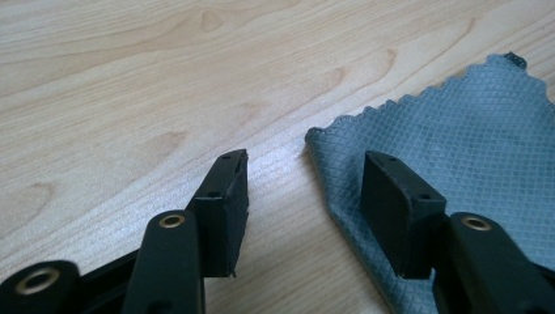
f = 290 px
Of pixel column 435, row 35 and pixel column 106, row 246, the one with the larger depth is pixel column 435, row 35.
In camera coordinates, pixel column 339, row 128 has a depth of 0.100m.
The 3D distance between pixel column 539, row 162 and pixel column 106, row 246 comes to 0.170m.
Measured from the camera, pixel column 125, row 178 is 0.110m away.
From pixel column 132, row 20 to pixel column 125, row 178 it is 0.088m.
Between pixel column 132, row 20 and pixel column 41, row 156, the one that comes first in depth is pixel column 41, row 156.
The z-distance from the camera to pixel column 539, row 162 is 0.115m.
